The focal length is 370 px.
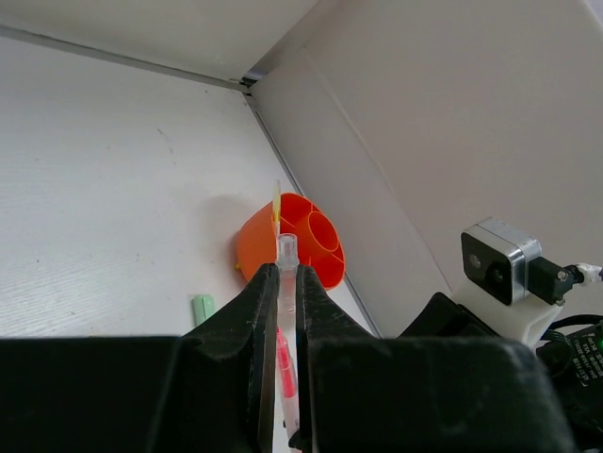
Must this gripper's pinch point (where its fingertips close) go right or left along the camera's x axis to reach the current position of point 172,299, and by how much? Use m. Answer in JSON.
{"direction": "left", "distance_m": 0.144}

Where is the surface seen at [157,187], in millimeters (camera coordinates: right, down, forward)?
(-191, -58, 479)

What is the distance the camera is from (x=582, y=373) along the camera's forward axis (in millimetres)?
226

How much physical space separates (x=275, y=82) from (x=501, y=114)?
46.8 centimetres

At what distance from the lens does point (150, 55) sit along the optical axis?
587 mm

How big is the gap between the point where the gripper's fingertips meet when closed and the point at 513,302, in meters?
0.148

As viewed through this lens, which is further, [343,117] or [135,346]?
[343,117]

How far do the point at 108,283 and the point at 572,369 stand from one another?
39.5 centimetres

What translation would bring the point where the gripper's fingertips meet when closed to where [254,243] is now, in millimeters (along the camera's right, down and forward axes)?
(-59, -1, 339)

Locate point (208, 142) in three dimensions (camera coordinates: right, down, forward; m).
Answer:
(-0.156, -0.146, 0.602)

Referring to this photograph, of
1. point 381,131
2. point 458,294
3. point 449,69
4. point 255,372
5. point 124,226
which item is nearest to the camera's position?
point 255,372

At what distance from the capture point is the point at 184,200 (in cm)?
50.3

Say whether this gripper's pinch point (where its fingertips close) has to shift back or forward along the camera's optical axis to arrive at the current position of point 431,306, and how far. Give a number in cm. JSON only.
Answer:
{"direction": "forward", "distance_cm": 8.7}

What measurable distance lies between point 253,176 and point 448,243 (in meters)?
0.381

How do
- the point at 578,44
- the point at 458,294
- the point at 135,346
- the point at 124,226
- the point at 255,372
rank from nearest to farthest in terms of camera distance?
the point at 135,346 → the point at 255,372 → the point at 458,294 → the point at 124,226 → the point at 578,44

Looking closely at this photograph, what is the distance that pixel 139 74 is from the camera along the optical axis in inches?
21.69

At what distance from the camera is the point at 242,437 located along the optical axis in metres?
0.067

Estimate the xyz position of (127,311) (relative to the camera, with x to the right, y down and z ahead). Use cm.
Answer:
(-18.0, 8.2, 37.3)

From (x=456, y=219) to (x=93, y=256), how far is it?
58.3cm

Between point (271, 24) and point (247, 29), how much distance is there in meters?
0.050

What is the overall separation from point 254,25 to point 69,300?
539 millimetres

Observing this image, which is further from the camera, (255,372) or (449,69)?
(449,69)

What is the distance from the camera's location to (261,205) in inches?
24.89

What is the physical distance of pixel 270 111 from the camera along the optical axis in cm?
83.2

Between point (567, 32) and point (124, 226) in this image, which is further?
point (567, 32)

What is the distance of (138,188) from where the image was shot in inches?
17.85

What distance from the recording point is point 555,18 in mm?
554
